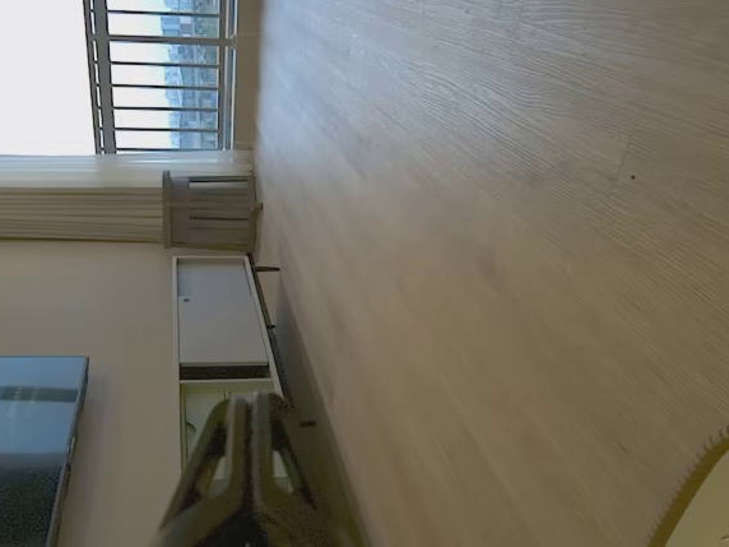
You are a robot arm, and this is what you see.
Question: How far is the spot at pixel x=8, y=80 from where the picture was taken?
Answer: 3.89 m

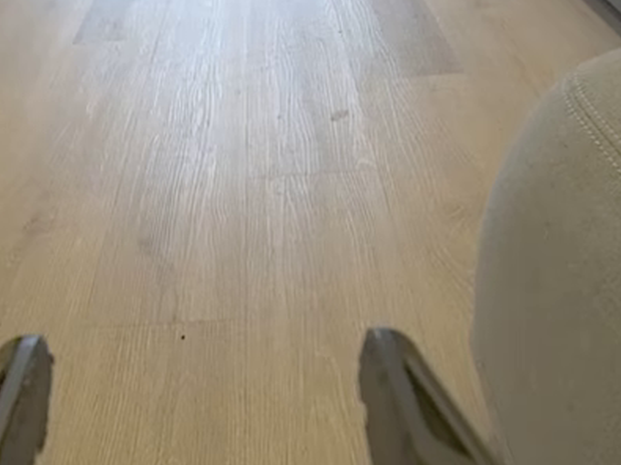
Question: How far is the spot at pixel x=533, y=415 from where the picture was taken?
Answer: 0.49 m

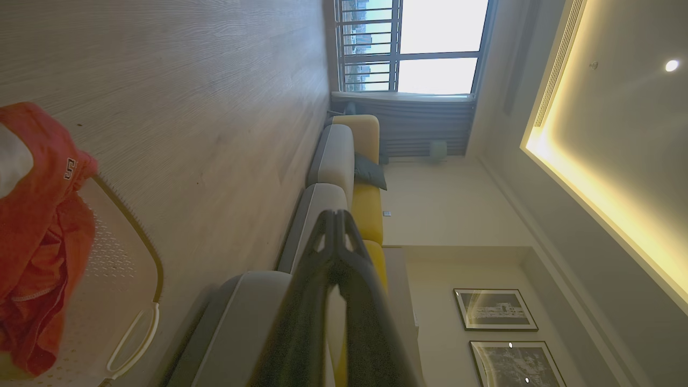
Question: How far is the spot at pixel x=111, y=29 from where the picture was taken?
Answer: 0.50 m

